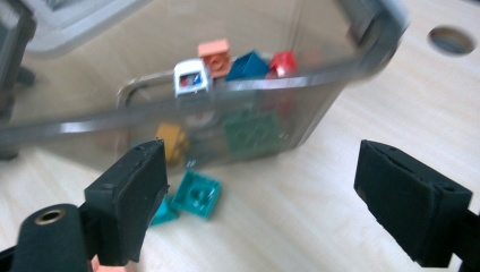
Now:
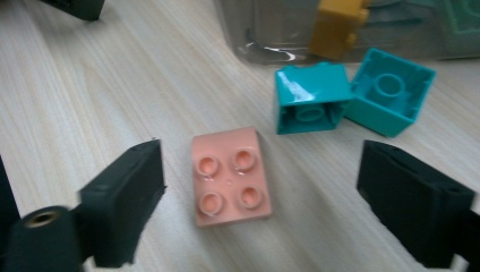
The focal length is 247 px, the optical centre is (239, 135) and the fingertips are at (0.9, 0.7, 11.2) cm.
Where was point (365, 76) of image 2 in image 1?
[182, 190]
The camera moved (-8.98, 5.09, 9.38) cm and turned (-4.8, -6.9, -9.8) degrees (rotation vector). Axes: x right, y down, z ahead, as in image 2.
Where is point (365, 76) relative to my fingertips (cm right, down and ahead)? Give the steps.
Same point in image 1: (182, 190)
Lens distortion: small
Without the rotation = (182, 190) rotated by (4.8, 6.9, 9.8) degrees = (207, 160)
Disparity in x = 207 - 365 = -158 px
Pixels from centre = 207 - 239 = -32 px
Depth = (focal length * move right - pixels from centre * move ahead) / disparity = (247 * (-8.98) - (-32) * 9.38) / (-158) = (-2218.06 - (-300.16)) / (-158) = -1917.9 / (-158) = 12.1 cm
Right of the camera = (x - centre x) * depth / focal length = (365 - 239) * 12.1 / 247 = 6.2 cm
Down from the camera = (y - centre y) * depth / focal length = (76 - 135) * 12.1 / 247 = -2.9 cm
Offset = (right, down, depth) - fingertips = (6.2, -2.9, 12.1) - (0.9, 0.7, 11.2) = (5.3, -3.6, 0.9) cm
Is that point where the fingertips would close? no
